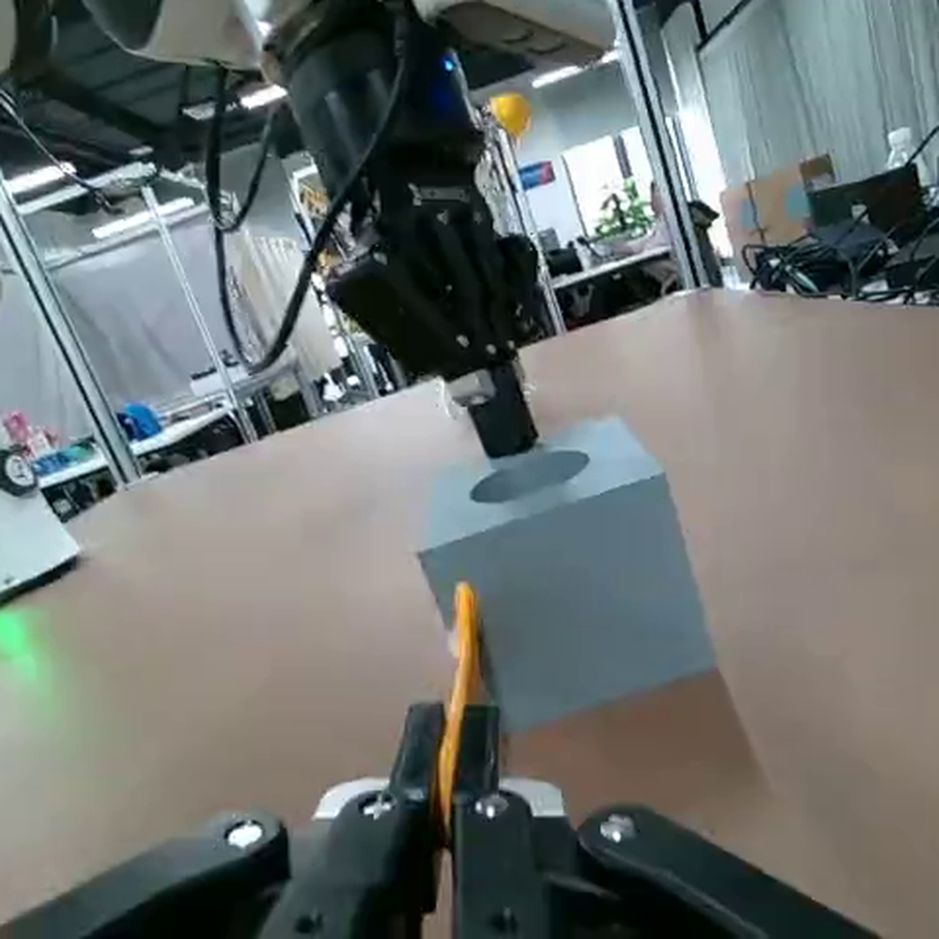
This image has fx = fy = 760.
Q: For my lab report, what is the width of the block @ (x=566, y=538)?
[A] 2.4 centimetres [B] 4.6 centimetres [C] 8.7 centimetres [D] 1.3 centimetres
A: [C] 8.7 centimetres
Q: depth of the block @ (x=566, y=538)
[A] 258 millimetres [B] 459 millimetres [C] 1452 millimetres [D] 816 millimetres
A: [A] 258 millimetres
